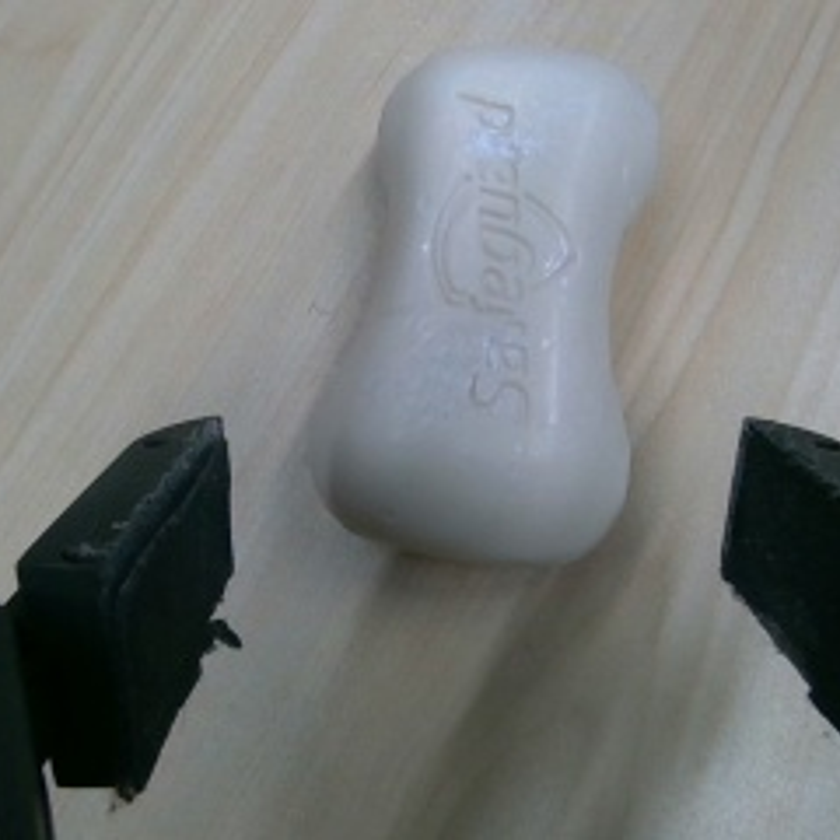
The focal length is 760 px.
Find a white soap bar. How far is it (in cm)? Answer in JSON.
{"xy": [467, 428], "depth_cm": 11.2}
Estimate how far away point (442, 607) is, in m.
0.137
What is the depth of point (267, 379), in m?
0.152
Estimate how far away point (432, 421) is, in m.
0.113
